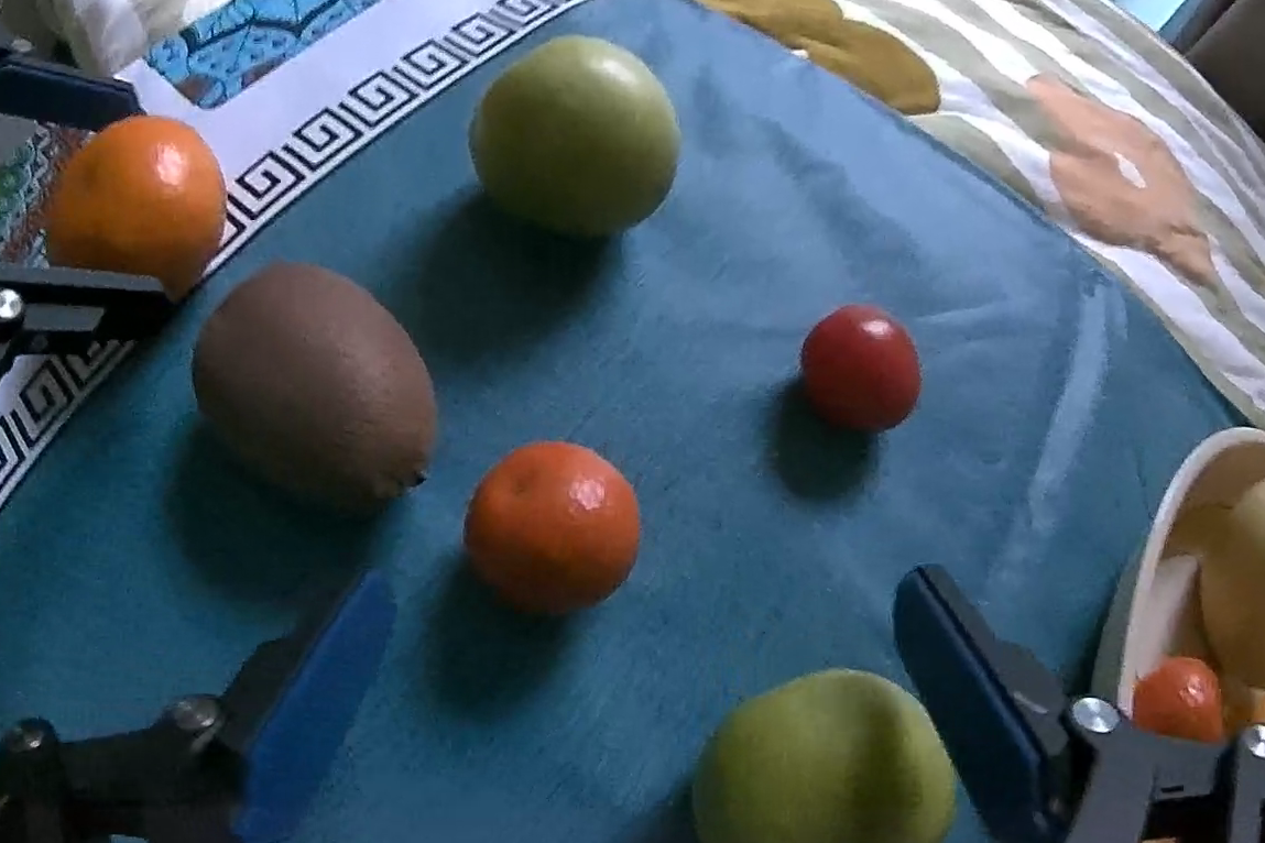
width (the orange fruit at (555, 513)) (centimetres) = 3.4
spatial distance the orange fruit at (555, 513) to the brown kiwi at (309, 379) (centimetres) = 5.7
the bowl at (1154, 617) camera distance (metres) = 0.159
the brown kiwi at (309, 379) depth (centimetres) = 12.6
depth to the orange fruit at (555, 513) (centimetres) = 12.5
